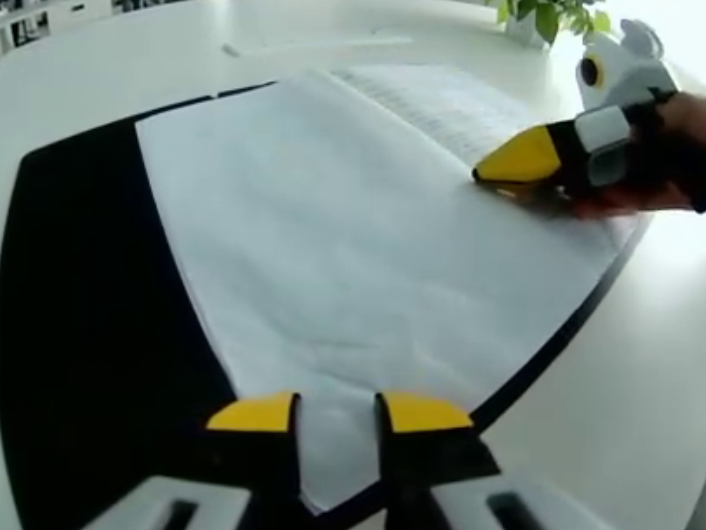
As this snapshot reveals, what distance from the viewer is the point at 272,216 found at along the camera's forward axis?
189 mm

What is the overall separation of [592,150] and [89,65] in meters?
0.57

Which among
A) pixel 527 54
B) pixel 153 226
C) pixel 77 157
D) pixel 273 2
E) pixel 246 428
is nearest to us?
pixel 246 428

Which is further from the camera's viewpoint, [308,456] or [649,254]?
[649,254]

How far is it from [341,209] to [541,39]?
81.0cm

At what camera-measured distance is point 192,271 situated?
16.0 cm

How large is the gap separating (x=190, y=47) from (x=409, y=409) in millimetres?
496

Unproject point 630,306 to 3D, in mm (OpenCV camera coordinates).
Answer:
(171, 31, 178)

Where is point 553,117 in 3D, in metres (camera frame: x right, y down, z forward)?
(0.240, -0.167, 0.360)

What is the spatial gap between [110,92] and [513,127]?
0.40 metres

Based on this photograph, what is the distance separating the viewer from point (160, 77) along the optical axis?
1.037ft

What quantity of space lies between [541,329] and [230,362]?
0.14 meters

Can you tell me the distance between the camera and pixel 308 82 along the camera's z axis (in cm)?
30.0

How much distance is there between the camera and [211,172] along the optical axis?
0.687 ft

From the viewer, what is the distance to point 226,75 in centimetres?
32.4

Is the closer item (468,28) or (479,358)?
(479,358)

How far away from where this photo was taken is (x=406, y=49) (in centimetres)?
45.4

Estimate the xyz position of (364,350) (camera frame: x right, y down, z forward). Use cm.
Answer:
(0.5, 3.4, 14.4)

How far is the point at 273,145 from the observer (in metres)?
0.23

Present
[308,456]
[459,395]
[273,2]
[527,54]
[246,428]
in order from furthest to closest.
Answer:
1. [273,2]
2. [527,54]
3. [459,395]
4. [308,456]
5. [246,428]

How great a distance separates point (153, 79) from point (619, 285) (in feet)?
1.49

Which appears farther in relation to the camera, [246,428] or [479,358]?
[479,358]

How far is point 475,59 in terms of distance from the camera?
0.47 m
